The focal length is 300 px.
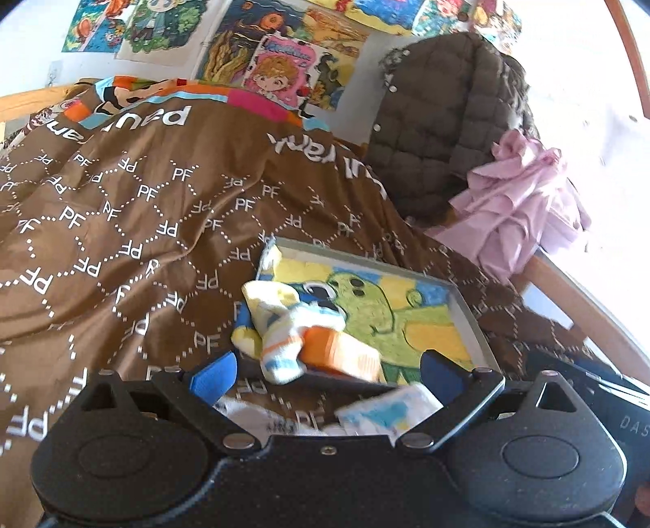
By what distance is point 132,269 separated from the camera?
0.318m

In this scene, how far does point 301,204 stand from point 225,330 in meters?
0.310

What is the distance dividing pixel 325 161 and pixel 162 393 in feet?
2.100

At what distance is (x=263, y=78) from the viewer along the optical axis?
0.905m

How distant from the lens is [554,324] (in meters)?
0.404

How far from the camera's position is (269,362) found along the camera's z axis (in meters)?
0.262

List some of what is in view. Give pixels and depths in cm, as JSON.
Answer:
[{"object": "brown bedspread", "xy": [122, 227], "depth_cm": 35.3}, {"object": "striped socks", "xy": [285, 325], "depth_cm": 30.3}, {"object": "tray", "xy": [465, 311], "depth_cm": 50.1}]

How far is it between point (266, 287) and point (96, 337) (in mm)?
207

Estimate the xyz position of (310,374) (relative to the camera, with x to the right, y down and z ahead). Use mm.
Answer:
(-15, 111, 293)

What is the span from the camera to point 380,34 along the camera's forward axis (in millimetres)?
924

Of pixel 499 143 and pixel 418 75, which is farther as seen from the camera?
pixel 418 75

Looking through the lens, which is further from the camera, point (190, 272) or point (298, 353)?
point (190, 272)

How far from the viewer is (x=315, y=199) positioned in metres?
0.581

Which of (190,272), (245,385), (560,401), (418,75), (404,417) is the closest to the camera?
(560,401)

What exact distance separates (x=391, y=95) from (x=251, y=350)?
0.861 m

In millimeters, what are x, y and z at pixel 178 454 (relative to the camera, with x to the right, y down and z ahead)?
(-31, 39, 49)

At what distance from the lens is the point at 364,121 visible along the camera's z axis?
1122 mm

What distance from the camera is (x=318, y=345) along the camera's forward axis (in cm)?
29.8
